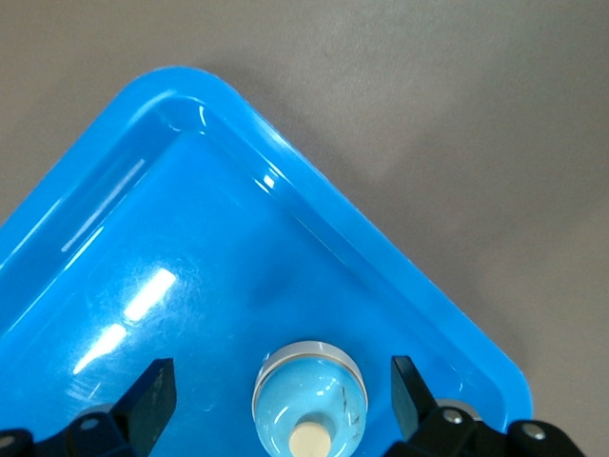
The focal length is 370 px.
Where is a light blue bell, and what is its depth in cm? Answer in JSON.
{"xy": [309, 401], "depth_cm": 18.3}
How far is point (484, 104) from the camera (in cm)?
20.1
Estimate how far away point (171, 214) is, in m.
0.201
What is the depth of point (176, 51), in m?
0.195
